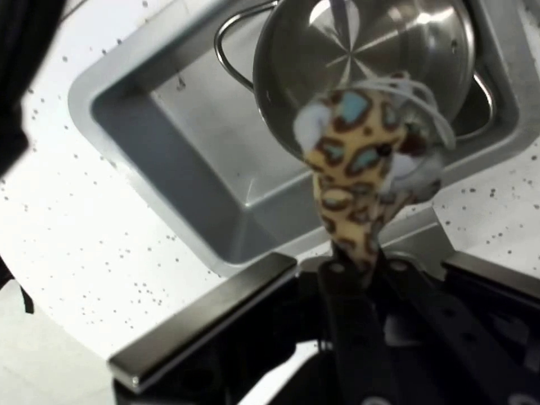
the camera and the pot at pixel (288, 67) less than 600 millimetres apart? Return a boolean.
True
the camera and pixel (411, 332) less than 61 millimetres apart? Return a boolean.
False
the camera and pixel (227, 293) less than 270 millimetres apart? Return a boolean.
True
the camera and pixel (500, 291) less than 50 millimetres apart? Return a boolean.
False
the camera and pixel (279, 33) less than 400 millimetres apart? Return a boolean.
True
